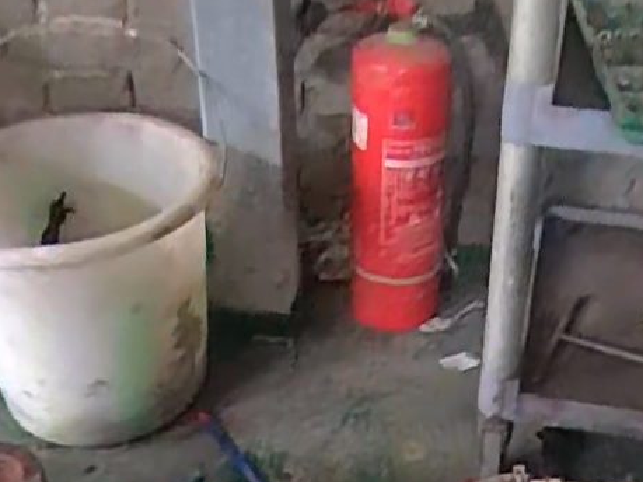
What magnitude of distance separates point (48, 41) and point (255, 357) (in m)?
0.484

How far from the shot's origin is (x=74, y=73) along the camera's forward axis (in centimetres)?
114.8

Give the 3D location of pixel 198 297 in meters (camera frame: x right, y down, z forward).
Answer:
(-0.134, 0.062, 0.973)

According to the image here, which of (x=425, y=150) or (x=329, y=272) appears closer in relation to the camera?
(x=425, y=150)

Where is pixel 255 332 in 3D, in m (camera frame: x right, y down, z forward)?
(-0.090, 0.126, 1.218)

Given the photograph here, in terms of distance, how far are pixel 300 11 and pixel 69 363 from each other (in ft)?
1.994

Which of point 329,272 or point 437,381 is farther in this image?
point 329,272

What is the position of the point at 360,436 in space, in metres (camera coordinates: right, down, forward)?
(0.047, 0.236, 1.055)

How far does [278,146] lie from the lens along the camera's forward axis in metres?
1.031

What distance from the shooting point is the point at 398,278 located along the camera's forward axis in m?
1.188

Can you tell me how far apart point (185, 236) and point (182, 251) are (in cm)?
1.7

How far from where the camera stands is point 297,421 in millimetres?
1103

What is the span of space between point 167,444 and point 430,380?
1.109ft

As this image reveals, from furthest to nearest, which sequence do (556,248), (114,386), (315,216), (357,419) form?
(315,216), (556,248), (357,419), (114,386)

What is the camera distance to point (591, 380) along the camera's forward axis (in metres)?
0.954

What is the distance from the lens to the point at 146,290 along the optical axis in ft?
2.979

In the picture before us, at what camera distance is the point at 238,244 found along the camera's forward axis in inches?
47.63

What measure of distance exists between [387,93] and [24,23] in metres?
0.477

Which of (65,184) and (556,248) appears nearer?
(65,184)

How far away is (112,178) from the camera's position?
1.069m

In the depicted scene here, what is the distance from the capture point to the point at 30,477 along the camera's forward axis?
89.4 centimetres

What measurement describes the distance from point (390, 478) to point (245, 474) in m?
0.163

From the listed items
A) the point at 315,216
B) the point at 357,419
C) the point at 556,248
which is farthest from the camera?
the point at 315,216
